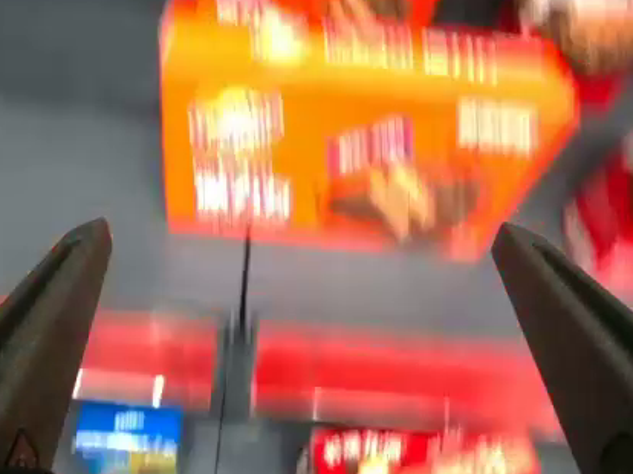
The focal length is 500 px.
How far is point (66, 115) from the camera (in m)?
0.316
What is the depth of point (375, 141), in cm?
22.7
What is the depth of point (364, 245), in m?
0.278
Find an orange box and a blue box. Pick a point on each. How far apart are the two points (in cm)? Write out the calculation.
Orange box: at (352, 139), depth ≈ 22.8 cm
Blue box: at (127, 435), depth ≈ 47.9 cm
Difference across the image ≈ 28.7 cm
Depth difference = 47.9 − 22.8 = 25.1 cm
Distance = √(difference across the image² + depth difference²) = √(28.7² + 25.1²) = 38.1 cm
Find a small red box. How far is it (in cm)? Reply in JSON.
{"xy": [369, 471], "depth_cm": 49.8}
